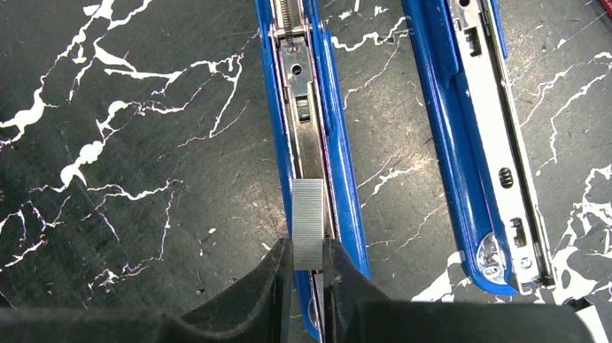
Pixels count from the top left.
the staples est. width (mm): 12
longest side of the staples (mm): 35
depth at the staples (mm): 145
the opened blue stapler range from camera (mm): 151
